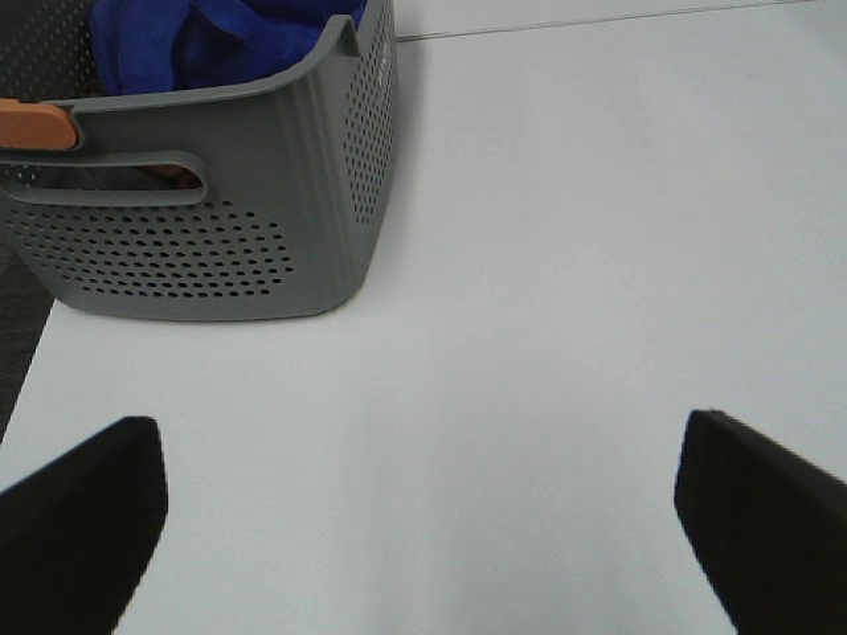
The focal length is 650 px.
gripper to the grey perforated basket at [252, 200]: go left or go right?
left
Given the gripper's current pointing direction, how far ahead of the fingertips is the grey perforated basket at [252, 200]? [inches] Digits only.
10.4
